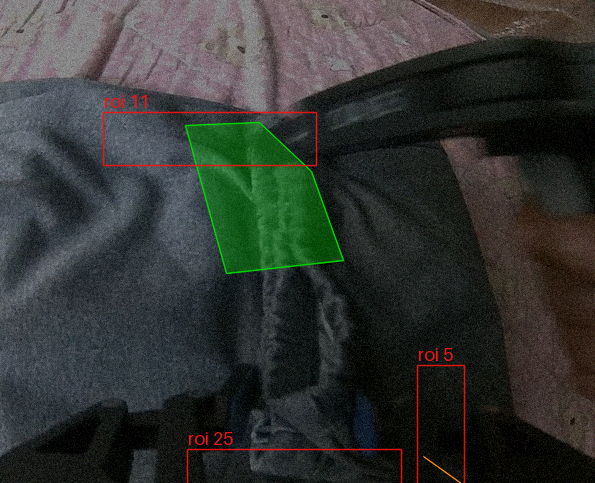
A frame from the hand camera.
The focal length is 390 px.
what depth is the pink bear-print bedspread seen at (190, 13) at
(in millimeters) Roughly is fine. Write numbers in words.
two hundred sixty-seven millimetres
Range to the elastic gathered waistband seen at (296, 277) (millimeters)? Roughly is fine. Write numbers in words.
one hundred fifty-eight millimetres
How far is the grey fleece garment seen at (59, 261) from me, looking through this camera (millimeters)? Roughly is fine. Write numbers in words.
one hundred forty-four millimetres
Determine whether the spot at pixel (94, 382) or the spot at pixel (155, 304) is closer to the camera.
the spot at pixel (94, 382)
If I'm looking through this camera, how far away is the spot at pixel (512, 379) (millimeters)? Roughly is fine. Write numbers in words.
two hundred fifteen millimetres
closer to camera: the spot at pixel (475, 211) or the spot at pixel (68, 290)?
the spot at pixel (68, 290)
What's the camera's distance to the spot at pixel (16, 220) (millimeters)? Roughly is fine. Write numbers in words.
one hundred forty-four millimetres
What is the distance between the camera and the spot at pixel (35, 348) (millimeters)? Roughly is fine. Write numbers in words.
one hundred twenty-two millimetres
